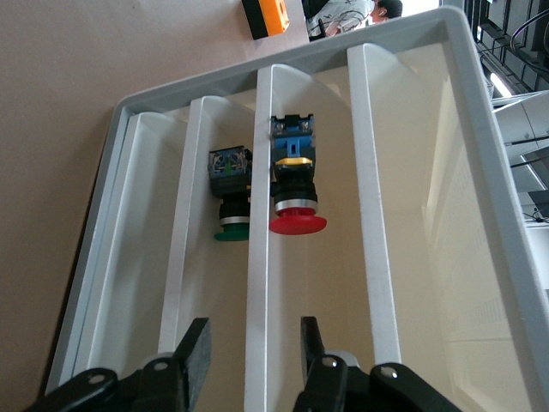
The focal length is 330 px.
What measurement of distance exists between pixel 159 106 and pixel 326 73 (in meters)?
0.149

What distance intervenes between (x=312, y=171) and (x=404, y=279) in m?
0.327

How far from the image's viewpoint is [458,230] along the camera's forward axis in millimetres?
291

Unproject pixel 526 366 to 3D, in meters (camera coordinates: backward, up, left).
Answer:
(-0.142, -0.068, -0.107)

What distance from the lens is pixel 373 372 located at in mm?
108

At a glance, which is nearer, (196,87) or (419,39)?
(419,39)

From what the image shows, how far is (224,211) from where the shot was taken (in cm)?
27.9

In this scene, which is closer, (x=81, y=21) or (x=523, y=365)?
(x=523, y=365)

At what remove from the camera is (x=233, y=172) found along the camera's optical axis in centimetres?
28.0

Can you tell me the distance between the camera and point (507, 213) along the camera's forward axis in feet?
0.532

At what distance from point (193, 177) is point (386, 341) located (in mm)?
175

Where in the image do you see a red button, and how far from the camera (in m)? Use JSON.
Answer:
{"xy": [296, 202], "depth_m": 0.211}

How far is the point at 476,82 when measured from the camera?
19.3 centimetres

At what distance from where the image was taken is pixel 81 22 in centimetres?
27.7

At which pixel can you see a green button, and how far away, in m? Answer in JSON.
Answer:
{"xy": [232, 202], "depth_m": 0.281}

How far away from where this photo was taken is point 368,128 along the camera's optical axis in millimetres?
205

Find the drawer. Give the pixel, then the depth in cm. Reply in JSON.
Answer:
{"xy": [480, 129], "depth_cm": 18.2}

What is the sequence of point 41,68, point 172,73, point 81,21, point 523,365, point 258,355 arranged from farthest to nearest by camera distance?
point 172,73 → point 81,21 → point 41,68 → point 258,355 → point 523,365

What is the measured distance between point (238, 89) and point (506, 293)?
0.759 feet

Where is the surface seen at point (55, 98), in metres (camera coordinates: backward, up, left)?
(-0.248, 0.084, 0.167)
